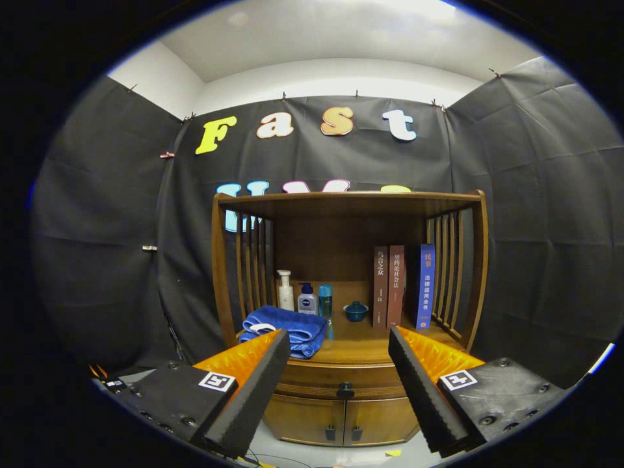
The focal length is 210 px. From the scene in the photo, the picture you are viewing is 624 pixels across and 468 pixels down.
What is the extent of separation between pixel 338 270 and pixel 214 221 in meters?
0.457

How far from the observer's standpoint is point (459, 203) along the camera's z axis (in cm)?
36.8

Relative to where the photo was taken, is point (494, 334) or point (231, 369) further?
point (494, 334)

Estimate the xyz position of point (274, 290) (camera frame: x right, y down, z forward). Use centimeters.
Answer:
(-13.2, 21.8, 70.1)

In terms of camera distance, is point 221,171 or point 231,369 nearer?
point 231,369

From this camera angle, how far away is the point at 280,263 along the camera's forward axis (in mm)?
758

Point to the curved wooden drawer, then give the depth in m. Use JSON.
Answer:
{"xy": [340, 376], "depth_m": 0.343}

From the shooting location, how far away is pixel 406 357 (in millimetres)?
87

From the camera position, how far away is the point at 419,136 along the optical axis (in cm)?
107.1

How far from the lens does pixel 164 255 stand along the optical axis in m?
1.125

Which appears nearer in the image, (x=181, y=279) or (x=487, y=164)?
(x=487, y=164)

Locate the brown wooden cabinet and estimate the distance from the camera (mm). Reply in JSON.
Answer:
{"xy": [349, 350], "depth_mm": 413}

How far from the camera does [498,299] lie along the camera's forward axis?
2.141 ft

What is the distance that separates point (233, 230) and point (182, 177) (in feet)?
2.072

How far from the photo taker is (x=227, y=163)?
1.182 m

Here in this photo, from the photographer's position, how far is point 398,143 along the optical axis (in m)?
1.085

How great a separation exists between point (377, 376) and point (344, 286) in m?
0.402

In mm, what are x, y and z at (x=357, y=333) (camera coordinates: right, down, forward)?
(114, 305, 504)

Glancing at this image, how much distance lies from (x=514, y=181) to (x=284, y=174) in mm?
1214

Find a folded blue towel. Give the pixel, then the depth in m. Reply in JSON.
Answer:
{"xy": [306, 326], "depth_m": 0.441}
